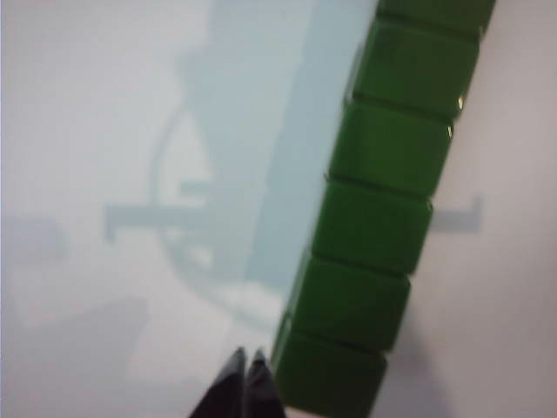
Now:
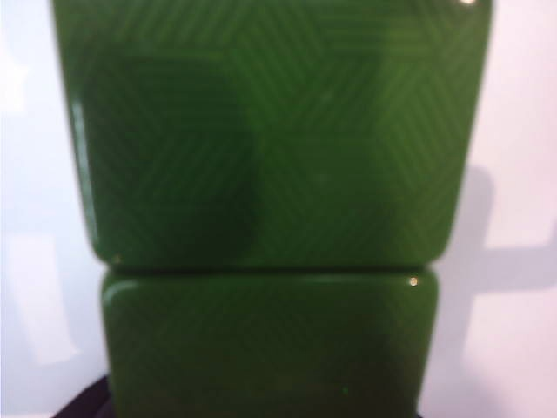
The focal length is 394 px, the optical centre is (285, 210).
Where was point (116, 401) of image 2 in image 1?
on the gripper
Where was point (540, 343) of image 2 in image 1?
[472, 378]
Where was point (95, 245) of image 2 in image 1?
[308, 250]
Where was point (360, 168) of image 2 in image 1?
[390, 244]
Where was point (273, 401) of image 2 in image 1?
[345, 324]
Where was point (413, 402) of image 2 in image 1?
on the gripper
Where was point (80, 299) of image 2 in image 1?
[246, 291]
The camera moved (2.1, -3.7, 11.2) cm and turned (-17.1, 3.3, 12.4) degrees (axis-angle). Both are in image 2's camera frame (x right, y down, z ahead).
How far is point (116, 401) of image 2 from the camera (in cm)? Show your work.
In image 1: it moves with the camera, so can't triangulate
Estimated depth ~ 5.8 cm
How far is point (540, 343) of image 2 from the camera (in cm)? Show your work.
In image 1: (472, 378)
Lens distortion: small
Corrected for the turn = (472, 378) rotated by (17.1, -3.3, -12.4) degrees = (451, 213)
Shift in y = 213 - 343 = -130 px
Pixels from centre = 213 - 210 = 3 px
Depth = (focal length * move down - pixels from centre * move ahead) / shift = (394 * (-3.7) - 3 * 11.2) / (-130) = (-1457.8 - 33.6) / (-130) = -1491.4 / (-130) = 11.5 cm
